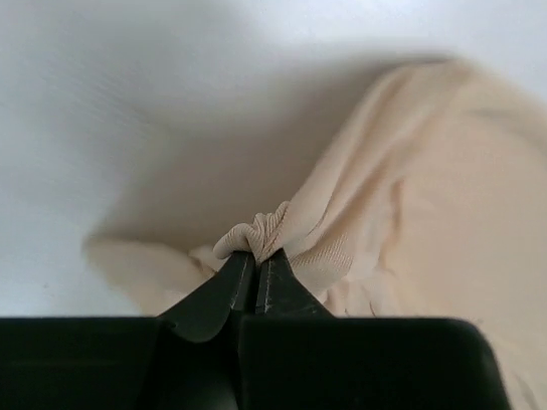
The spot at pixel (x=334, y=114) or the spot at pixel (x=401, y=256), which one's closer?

The spot at pixel (x=334, y=114), it seems.

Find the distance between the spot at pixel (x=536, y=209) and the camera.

Around 11.1 in.

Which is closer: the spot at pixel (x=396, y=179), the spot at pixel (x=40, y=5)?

The spot at pixel (x=40, y=5), I think.

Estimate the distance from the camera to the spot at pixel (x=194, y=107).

Looks like 8.5 in.

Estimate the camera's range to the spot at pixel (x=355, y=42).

8.2 in.

